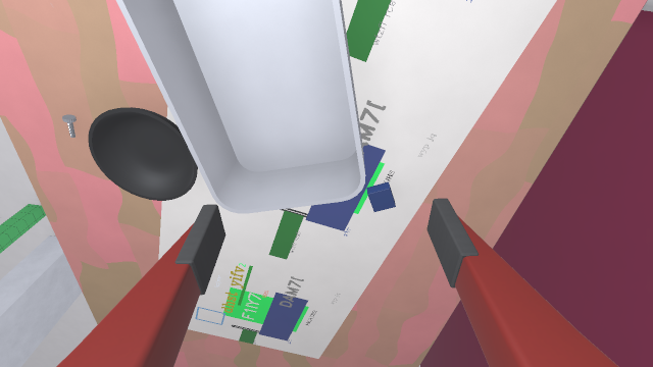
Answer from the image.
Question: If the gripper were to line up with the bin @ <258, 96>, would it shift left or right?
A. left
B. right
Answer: A

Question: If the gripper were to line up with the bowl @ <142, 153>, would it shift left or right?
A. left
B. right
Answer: A

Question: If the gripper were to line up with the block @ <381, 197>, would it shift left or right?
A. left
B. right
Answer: B

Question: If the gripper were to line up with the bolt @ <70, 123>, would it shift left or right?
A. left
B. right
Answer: A

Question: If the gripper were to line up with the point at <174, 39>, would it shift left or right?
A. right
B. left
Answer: B

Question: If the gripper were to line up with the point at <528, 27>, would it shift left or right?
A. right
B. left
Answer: A

